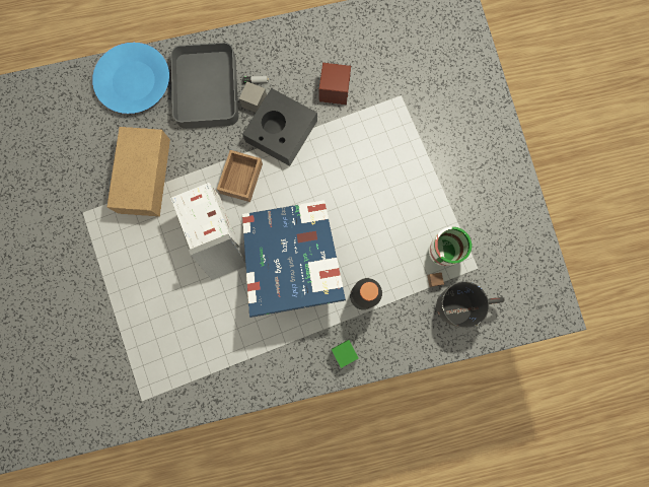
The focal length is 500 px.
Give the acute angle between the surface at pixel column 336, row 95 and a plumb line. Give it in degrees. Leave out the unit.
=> 1
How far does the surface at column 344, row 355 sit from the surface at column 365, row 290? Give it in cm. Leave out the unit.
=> 14.9
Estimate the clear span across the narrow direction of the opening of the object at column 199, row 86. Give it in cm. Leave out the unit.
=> 12.2
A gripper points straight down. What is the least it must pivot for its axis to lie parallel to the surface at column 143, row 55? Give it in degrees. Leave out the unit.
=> 66
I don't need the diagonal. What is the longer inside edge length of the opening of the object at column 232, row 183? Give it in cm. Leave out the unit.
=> 7.3
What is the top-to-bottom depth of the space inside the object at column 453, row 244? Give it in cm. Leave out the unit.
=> 7.8
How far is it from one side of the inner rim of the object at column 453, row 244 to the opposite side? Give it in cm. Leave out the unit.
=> 5.8
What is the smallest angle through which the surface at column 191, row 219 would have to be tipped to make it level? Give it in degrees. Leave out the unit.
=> 0
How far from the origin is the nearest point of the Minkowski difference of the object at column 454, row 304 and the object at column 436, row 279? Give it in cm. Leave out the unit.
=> 1.0
